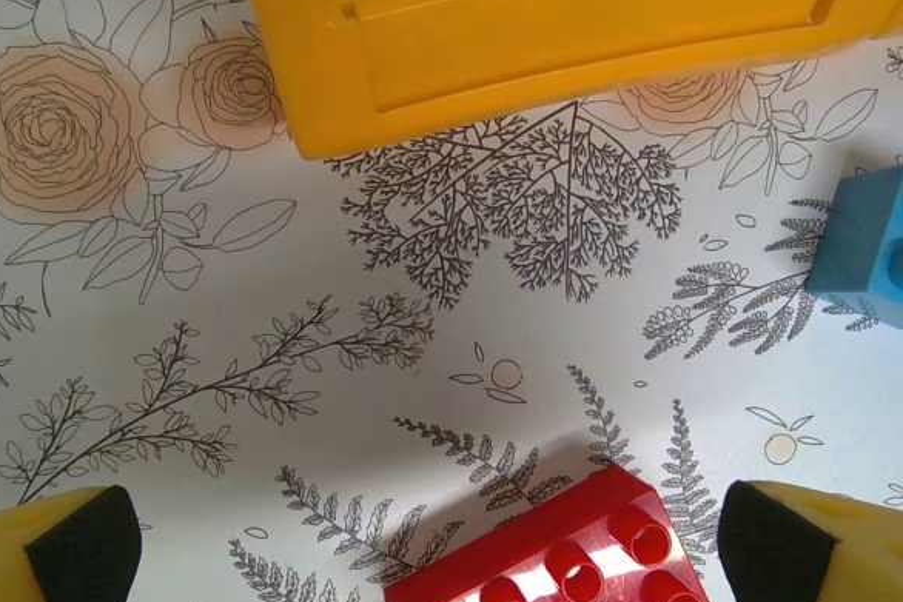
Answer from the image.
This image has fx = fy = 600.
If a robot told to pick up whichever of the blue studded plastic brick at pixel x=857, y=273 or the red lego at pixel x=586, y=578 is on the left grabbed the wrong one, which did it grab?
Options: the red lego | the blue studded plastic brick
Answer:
the blue studded plastic brick
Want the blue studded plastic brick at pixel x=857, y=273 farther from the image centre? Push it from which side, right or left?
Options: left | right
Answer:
left
